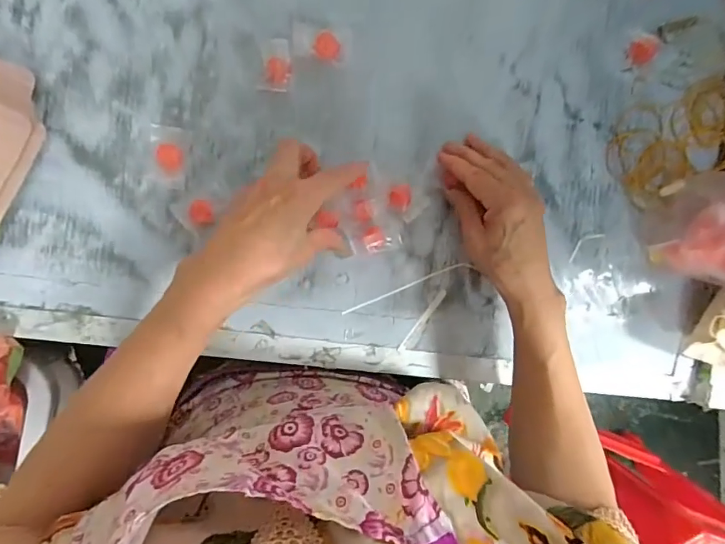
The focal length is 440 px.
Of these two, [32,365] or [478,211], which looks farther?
[32,365]

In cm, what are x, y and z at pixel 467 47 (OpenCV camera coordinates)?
(10.0, -21.2, 41.7)

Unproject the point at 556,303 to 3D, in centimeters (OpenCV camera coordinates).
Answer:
(15.9, 2.6, 36.1)

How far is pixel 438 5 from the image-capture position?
1.346 ft

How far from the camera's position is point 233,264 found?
0.953 feet

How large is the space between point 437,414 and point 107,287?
296mm

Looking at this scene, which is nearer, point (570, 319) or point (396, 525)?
point (396, 525)

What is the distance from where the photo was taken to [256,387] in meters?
0.391

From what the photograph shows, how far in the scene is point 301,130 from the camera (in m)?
0.396

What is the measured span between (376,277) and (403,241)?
1.66 inches

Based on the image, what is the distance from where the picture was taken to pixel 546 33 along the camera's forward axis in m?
0.416

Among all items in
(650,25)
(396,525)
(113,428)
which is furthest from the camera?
(650,25)

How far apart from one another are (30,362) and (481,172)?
460 millimetres

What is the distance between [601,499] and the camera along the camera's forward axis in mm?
337

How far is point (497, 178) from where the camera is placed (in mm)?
363

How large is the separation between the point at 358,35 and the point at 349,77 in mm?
39

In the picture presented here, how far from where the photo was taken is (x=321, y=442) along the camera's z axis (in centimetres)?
26.7

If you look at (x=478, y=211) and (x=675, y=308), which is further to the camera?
(x=675, y=308)

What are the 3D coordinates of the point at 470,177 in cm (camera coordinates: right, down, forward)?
(9.1, -8.0, 37.1)

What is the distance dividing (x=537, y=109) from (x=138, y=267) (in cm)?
39.4

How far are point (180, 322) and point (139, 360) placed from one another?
0.037 metres

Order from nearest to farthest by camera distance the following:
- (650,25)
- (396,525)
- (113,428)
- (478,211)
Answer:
(396,525) → (113,428) → (478,211) → (650,25)

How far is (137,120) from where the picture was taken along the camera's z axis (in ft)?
1.241
